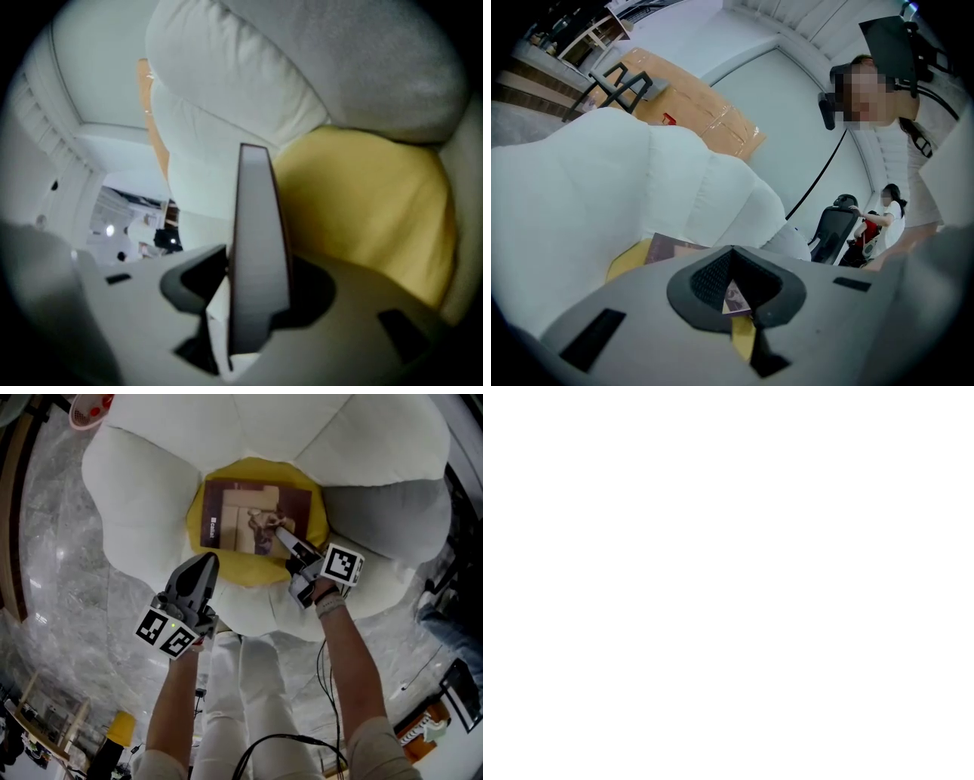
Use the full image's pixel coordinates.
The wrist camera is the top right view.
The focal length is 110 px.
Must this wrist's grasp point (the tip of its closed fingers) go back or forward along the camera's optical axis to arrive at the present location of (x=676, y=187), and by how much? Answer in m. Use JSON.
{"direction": "forward", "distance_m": 0.161}

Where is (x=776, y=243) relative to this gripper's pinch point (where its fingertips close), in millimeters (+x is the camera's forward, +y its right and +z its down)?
(279, 157, 141)

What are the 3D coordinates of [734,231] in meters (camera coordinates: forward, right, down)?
(0.380, 0.008, 0.138)

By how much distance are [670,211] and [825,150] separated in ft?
5.746

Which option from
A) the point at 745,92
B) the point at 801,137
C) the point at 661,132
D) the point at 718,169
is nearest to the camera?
the point at 661,132

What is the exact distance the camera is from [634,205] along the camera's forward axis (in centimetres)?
17.3

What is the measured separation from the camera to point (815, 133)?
1.139 meters

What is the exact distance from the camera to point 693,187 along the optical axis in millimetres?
316

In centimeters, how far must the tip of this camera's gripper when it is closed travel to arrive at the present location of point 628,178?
20.8

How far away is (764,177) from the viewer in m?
1.148

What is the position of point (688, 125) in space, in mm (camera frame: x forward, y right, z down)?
(770, -329, -514)

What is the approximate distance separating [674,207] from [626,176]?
14.2 centimetres

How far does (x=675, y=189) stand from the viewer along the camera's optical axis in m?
0.267

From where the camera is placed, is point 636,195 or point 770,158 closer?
point 636,195

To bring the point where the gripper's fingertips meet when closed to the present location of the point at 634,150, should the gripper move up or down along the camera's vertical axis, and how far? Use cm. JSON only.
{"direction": "up", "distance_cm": 13.2}

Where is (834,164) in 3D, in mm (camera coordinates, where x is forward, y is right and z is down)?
(1234, 1424, -382)

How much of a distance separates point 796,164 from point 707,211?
121.1 cm

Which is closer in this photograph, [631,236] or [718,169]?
[631,236]

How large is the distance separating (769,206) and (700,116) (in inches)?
32.41

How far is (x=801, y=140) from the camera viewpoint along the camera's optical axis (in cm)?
113.2

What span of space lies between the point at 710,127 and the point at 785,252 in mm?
921

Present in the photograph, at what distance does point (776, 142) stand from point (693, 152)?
1.071 metres

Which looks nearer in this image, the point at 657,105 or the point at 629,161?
the point at 629,161

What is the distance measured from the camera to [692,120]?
0.767 meters

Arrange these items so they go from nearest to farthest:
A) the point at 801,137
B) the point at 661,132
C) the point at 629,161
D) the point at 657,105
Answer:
the point at 629,161
the point at 661,132
the point at 657,105
the point at 801,137

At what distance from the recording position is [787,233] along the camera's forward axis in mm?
415

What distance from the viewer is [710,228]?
34.8cm
